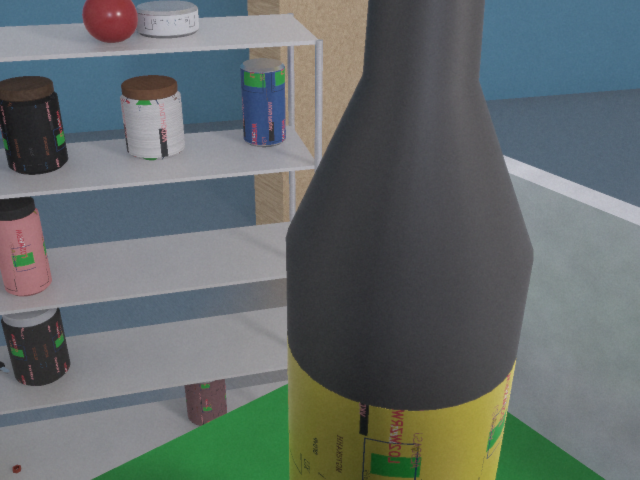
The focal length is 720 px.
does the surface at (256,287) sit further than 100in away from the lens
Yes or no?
No.

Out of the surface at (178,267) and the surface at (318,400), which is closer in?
surface at (318,400)

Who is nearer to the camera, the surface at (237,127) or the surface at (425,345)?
surface at (425,345)

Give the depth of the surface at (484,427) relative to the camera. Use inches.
8.7

